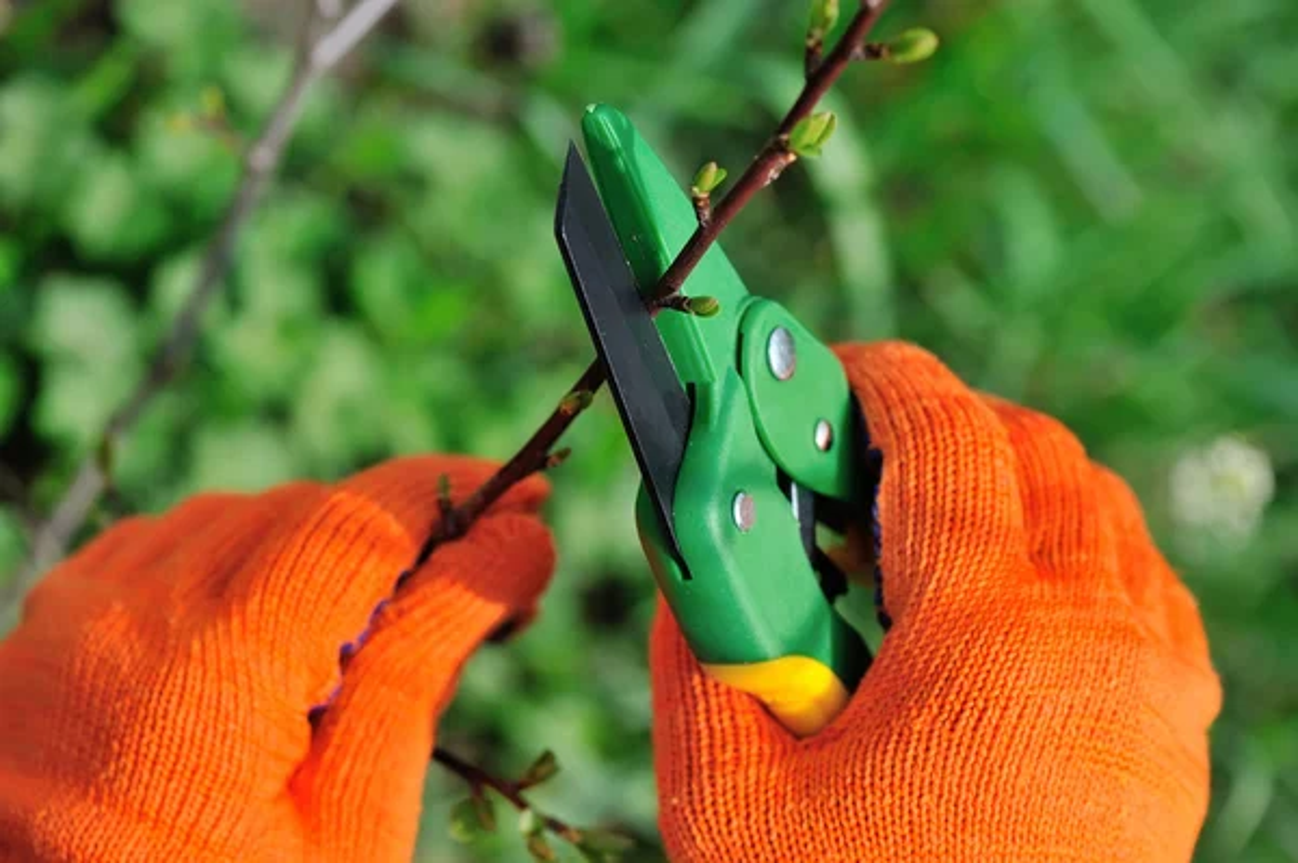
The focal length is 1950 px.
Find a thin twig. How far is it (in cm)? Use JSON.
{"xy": [505, 792], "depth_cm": 37.4}
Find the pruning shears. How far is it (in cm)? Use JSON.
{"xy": [721, 435], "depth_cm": 34.4}
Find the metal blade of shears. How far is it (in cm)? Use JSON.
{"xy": [624, 336], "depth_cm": 32.7}
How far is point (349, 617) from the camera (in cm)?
35.9
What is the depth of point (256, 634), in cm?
35.3
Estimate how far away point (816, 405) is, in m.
0.371
